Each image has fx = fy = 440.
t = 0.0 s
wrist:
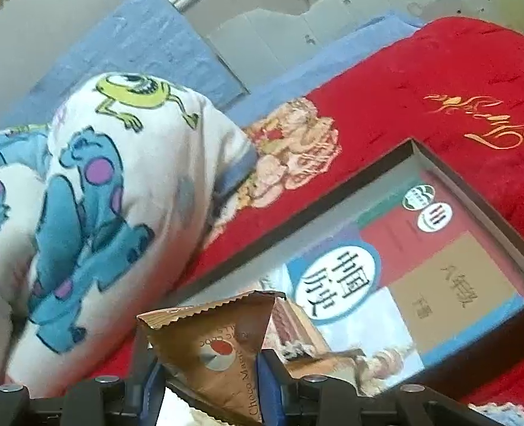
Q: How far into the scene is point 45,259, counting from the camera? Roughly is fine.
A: Roughly 49 centimeters.
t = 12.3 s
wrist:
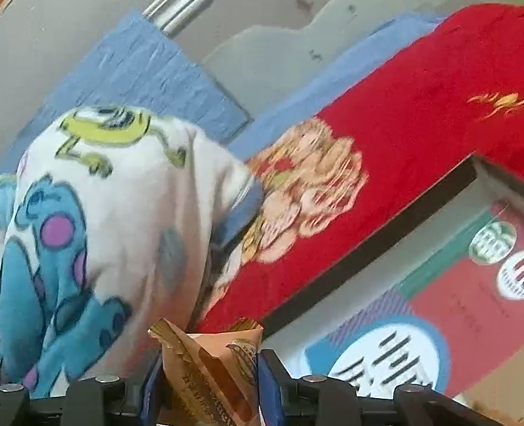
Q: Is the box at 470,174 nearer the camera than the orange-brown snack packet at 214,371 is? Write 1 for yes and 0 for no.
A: 0
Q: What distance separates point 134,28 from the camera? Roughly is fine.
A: Roughly 100 centimeters.
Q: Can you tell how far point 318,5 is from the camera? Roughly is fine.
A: Roughly 100 centimeters.
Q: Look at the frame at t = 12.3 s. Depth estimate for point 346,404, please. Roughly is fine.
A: Roughly 8 centimeters.
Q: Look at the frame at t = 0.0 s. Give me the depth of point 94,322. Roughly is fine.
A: Roughly 48 centimeters.
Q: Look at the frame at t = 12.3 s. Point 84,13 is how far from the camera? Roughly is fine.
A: Roughly 97 centimeters.
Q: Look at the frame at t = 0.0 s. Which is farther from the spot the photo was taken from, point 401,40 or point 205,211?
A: Point 401,40.
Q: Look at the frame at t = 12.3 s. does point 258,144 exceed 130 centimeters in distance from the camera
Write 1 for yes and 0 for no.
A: 0
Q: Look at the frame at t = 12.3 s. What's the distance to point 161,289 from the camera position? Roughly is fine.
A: Roughly 39 centimeters.
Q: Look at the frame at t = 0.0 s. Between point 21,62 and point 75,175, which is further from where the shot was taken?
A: Point 21,62.
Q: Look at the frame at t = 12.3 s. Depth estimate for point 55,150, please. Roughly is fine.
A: Roughly 43 centimeters.
